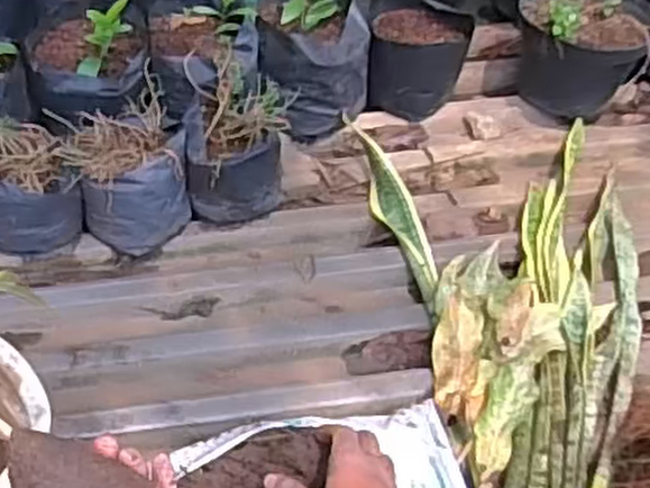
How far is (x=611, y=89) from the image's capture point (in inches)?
46.69

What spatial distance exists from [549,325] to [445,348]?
0.109 metres

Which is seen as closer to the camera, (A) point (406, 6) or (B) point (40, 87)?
(B) point (40, 87)

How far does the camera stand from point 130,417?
0.824 m

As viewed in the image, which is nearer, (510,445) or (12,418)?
(12,418)

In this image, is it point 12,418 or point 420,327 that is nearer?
point 12,418

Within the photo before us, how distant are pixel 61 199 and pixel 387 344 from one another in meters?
0.392

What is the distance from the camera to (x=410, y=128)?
1156mm

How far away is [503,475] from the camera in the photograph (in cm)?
83.9

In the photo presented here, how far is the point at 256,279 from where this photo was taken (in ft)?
3.155

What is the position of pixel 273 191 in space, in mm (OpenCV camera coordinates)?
(-64, -64, 1018)

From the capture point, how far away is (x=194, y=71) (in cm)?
98.9

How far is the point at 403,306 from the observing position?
0.971 metres

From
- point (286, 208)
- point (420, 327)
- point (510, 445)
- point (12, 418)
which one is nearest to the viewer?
point (12, 418)

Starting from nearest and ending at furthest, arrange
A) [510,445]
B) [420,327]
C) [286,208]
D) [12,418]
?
[12,418], [510,445], [420,327], [286,208]

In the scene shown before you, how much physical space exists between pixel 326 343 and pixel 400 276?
4.96 inches

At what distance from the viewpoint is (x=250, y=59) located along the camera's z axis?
3.429 feet

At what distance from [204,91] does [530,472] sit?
21.05 inches

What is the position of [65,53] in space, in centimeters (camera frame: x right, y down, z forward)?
(-32.2, -23.9, 99.6)

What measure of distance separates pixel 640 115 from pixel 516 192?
24.9 centimetres

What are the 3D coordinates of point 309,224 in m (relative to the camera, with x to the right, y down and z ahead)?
(-0.022, -0.024, 1.039)

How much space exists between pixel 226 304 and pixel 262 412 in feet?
0.449

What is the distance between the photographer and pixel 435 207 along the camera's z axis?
3.486ft
